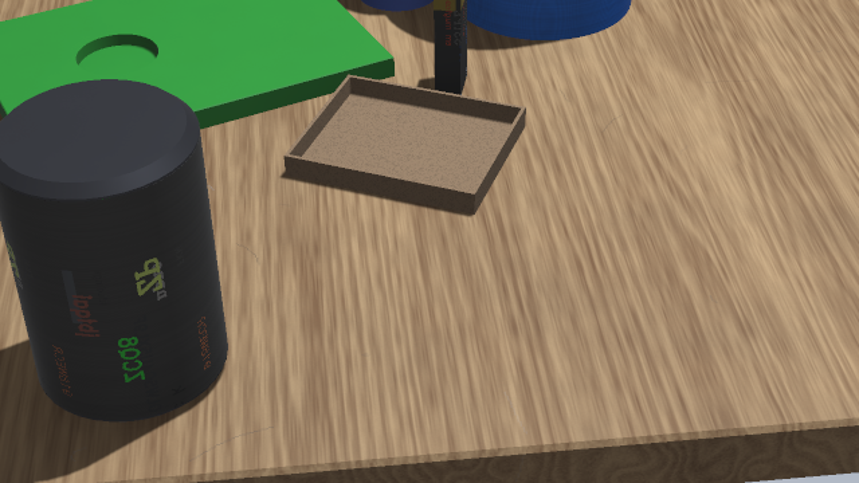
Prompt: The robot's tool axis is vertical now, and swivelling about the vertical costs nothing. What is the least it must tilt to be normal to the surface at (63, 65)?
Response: 0°.

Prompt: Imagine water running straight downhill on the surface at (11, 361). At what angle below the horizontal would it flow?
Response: 0°.

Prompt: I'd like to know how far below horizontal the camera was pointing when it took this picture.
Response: 37°.

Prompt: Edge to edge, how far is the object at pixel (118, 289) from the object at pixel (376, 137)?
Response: 4.0 inches.

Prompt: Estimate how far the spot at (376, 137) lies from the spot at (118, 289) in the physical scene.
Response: 8.6 inches.

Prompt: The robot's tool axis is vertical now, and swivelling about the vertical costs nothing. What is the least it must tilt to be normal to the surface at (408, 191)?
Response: 90°.

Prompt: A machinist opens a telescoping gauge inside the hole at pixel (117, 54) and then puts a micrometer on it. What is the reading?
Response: 1.7 inches.

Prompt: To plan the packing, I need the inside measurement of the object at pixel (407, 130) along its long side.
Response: 3.5 inches.

